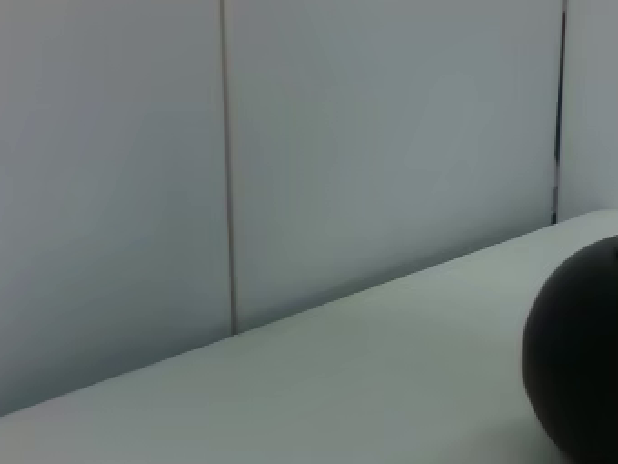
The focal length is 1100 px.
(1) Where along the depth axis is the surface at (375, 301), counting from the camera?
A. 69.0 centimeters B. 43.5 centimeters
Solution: A. 69.0 centimeters
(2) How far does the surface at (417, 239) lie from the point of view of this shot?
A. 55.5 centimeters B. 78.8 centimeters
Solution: B. 78.8 centimeters
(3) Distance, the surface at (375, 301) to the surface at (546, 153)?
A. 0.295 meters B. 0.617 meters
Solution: A. 0.295 meters
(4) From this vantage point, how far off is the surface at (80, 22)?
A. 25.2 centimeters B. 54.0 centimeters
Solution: B. 54.0 centimeters
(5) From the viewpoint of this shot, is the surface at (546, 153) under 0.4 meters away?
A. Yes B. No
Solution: B. No
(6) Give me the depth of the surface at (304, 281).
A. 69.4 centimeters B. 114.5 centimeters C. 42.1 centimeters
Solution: A. 69.4 centimeters
